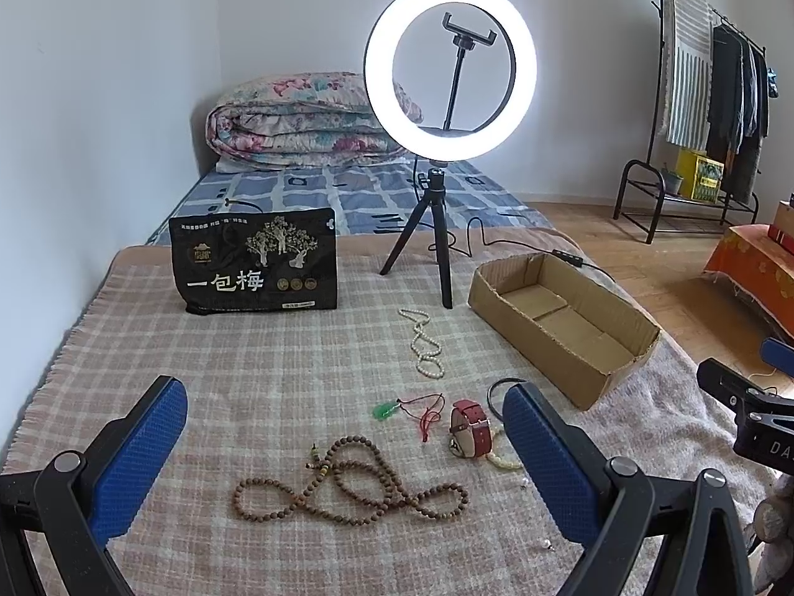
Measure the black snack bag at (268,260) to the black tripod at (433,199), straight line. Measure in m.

The Euclidean distance from the black snack bag at (268,260) to the black tripod at (433,199) measures 0.256 m.

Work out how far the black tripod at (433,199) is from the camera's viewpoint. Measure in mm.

From the viewpoint of this photo, the black tripod at (433,199) is 548 mm away.

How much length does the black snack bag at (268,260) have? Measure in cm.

The longest visible dimension of the black snack bag at (268,260) is 23.4 cm.

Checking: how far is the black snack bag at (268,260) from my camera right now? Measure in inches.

From where the picture was taken, the black snack bag at (268,260) is about 20.8 in away.

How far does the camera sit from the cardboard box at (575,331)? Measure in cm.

Along the camera's viewing axis, the cardboard box at (575,331) is 48.3 cm out.

